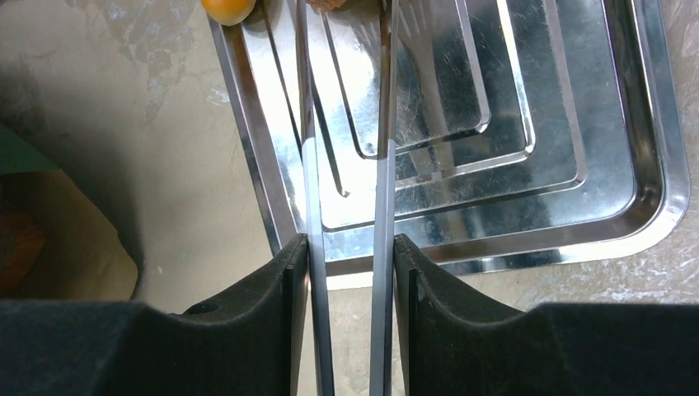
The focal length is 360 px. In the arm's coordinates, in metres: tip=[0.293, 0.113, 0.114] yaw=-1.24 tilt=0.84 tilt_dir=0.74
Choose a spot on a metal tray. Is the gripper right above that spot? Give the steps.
Metal tray: pixel (542, 173)
Going straight down, the gripper lands at: (413, 206)
Error right in the image ~ 0.076 m
Error up in the image ~ 0.024 m
Image right, in the arm's axes = (cos(yaw), sin(yaw)) = (cos(-1.24), sin(-1.24)) = (0.325, -0.946)
Image up, in the arm's axes = (-sin(yaw), cos(yaw)) = (0.946, 0.325)
Move = error right * image right + error up * image up = 0.076 * (0.325, -0.946) + 0.024 * (0.946, 0.325) = (0.047, -0.064) m
Target = tip + move = (0.293, 0.113) + (0.047, -0.064) = (0.340, 0.049) m
Length of the move = sqrt(0.047**2 + (-0.064)**2) = 0.079 m
Lined up (within 0.02 m)? 0.079 >= 0.02, so no
